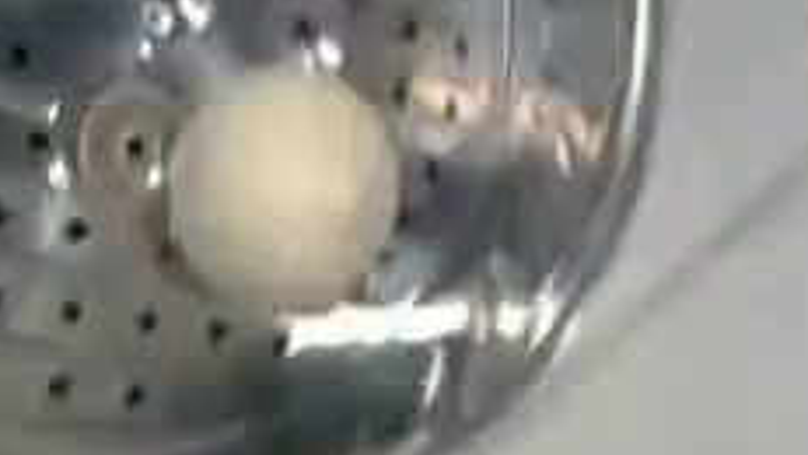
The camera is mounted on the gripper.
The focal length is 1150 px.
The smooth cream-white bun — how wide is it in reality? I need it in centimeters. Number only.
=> 7
